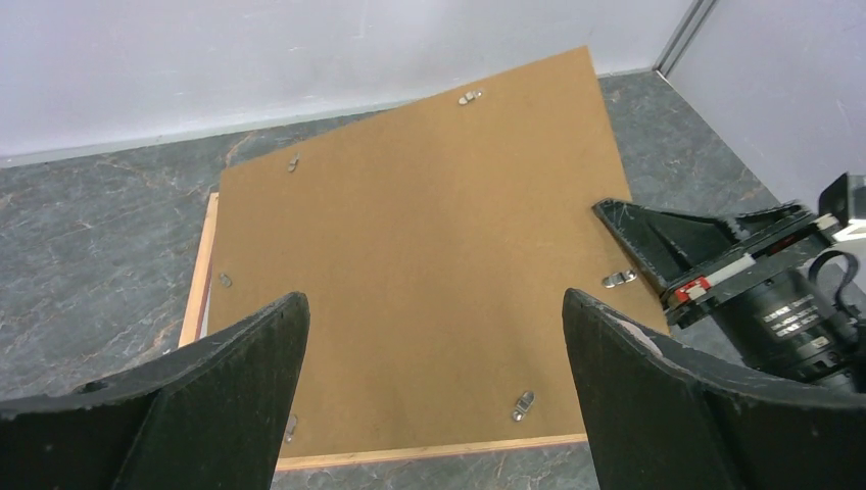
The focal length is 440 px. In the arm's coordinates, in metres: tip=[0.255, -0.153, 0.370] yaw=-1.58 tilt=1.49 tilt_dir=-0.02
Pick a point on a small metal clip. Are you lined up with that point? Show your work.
Small metal clip: pixel (527, 398)
Going straight down, the gripper lands at: (400, 435)
Offset right in the picture ≈ 0.083 m
Offset up in the picture ≈ 0.015 m
Picture right, in the arm's axes = (cos(yaw), sin(yaw)) = (cos(-1.58), sin(-1.58)) = (-0.009, -1.000)
Picture up, in the arm's axes = (-sin(yaw), cos(yaw)) = (1.000, -0.009)
Move = offset right × picture right + offset up × picture up = 0.083 × (-0.009, -1.000) + 0.015 × (1.000, -0.009) = (0.014, -0.083) m
Target = tip + move = (0.255, -0.153) + (0.014, -0.083) = (0.269, -0.236) m
Distance to move = √(0.014² + (-0.083)²) = 0.084 m
Lined up (within 0.02 m)? 0.084 ≥ 0.02, so no
